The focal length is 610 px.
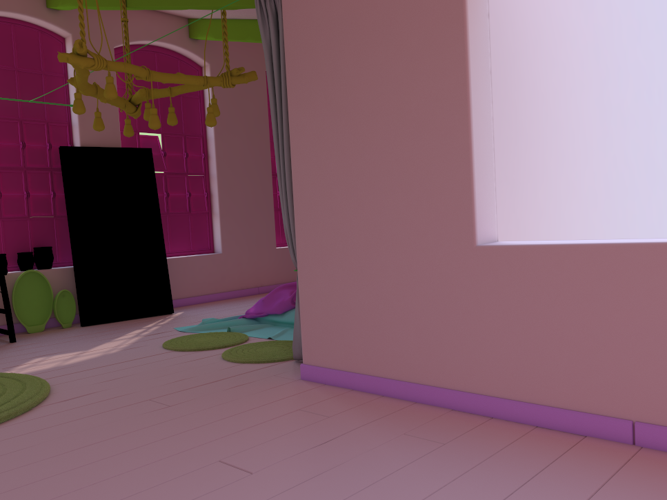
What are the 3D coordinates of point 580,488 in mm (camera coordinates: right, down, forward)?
(967, 935, 2374)

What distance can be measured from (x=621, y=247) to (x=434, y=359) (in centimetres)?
123

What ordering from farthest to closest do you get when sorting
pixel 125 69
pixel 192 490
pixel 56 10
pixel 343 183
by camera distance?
pixel 56 10 > pixel 125 69 > pixel 343 183 > pixel 192 490

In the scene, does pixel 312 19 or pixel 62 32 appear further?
pixel 62 32

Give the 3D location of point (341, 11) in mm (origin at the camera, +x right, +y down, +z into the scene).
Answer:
(52, -1479, 3808)

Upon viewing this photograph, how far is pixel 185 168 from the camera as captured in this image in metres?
9.07

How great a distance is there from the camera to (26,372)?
16.5ft

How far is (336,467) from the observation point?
2.73 metres

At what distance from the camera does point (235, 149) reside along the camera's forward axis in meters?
9.48

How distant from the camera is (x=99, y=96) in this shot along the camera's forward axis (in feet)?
18.4

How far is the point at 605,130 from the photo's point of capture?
490cm

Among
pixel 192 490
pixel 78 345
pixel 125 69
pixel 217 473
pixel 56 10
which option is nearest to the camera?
pixel 192 490

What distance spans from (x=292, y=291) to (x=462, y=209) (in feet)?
11.7

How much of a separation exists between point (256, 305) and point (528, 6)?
14.0ft

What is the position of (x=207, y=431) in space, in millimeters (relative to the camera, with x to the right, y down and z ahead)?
(-679, 982, 3307)

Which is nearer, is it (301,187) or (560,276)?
(560,276)

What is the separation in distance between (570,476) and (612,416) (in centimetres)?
51

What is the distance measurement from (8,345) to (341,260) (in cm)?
421

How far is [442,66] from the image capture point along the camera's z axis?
3.34 m

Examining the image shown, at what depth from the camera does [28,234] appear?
748 cm

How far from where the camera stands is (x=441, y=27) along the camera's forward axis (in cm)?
333

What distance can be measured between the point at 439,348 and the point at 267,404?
1.11 m

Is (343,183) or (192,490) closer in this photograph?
(192,490)
